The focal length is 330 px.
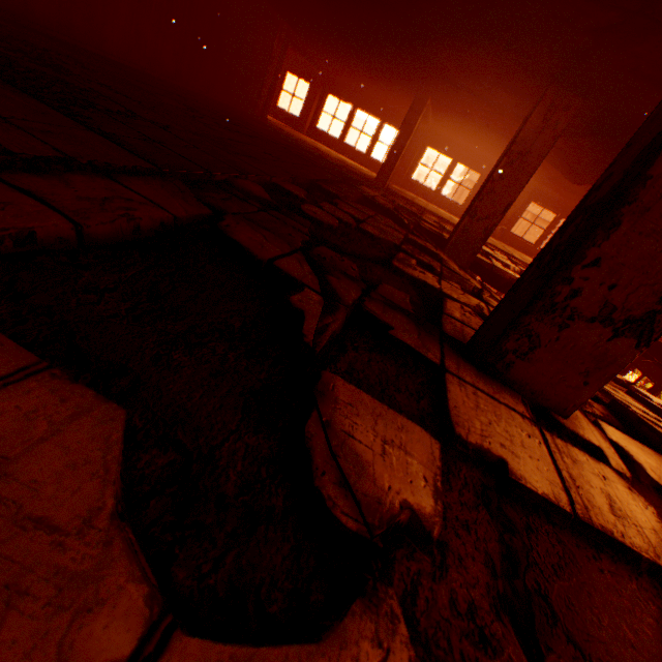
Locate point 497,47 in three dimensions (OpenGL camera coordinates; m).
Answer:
(2.44, 4.17, -4.86)

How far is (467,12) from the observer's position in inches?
175

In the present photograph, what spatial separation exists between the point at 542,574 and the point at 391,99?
15745 mm

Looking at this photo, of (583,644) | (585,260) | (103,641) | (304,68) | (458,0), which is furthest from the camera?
(304,68)

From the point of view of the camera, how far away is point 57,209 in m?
1.36

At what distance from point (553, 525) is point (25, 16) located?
833 centimetres

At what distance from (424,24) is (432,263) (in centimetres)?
454

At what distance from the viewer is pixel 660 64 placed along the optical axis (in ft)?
11.9

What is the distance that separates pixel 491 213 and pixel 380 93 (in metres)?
10.3

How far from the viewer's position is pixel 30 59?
322cm

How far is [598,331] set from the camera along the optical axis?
5.52 feet

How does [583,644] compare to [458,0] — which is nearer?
[583,644]

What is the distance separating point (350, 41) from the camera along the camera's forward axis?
332 inches

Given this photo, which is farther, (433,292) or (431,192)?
(431,192)

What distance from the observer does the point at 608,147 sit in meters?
5.59

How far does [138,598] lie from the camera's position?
1.71ft

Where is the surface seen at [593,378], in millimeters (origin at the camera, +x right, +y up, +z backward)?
(1408, -253, -1777)

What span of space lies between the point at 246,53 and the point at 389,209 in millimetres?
7031

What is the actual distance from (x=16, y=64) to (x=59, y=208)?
2.76m

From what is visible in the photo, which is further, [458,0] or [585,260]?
[458,0]

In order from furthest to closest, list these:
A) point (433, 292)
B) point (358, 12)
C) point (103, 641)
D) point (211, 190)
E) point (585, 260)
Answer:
point (358, 12)
point (433, 292)
point (211, 190)
point (585, 260)
point (103, 641)

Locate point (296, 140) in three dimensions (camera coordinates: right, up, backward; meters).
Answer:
(-1.09, 6.02, -10.45)

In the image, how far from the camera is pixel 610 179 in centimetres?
161
